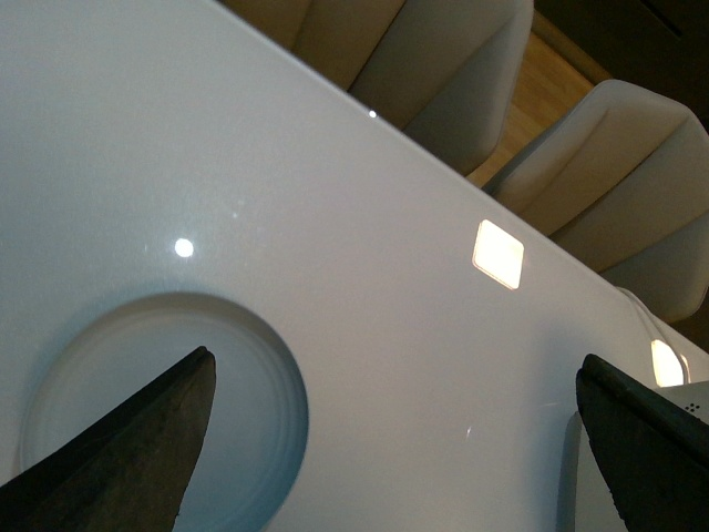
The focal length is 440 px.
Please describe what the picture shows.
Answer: The picture shows a glossy white tabletop with a round, pale plate on it, two dark gripper fingers at the lower edge, a partly visible light-coloured device at the lower right, and padded beige chairs beyond the table.
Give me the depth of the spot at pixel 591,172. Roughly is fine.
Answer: 0.74 m
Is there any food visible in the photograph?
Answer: No, there is no food visible in the photograph.
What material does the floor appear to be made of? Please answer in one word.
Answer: Wood
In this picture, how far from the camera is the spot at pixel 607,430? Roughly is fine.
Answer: 0.09 m
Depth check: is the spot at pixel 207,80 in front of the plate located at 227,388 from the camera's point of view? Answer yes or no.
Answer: No
